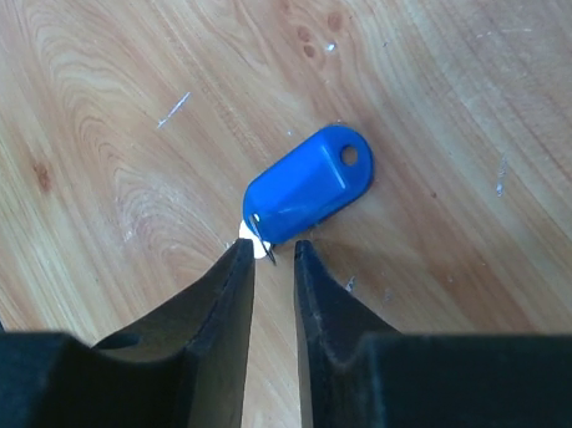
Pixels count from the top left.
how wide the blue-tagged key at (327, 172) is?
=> About 2.2 cm.
